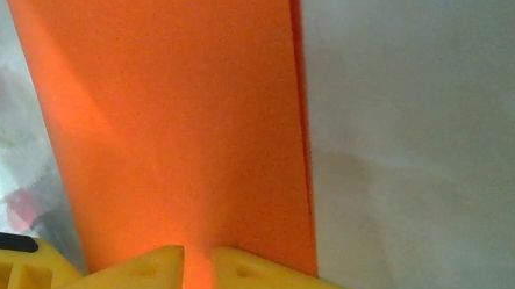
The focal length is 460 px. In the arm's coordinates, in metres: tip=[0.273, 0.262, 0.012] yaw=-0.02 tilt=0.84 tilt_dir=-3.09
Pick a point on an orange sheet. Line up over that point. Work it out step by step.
Orange sheet: pixel (162, 51)
Spot straight below the gripper: (215, 259)
Offset right in the image ≈ -0.014 m
Offset up in the image ≈ 0.044 m
Image right, in the arm's axes = (cos(yaw), sin(yaw)) = (cos(-0.02), sin(-0.02)) = (1.000, -0.020)
Image up, in the arm's axes = (-sin(yaw), cos(yaw)) = (0.020, 1.000)
Move = offset right × image right + offset up × image up = -0.014 × (1.000, -0.020) + 0.044 × (0.020, 1.000) = (-0.013, 0.044) m
New position = tip + move = (0.273, 0.262) + (-0.013, 0.044) = (0.260, 0.306) m
Length of the move = √((-0.013)² + 0.044²) = 0.046 m
Lined up already (within 0.02 m)? 0.046 ≥ 0.02, so no
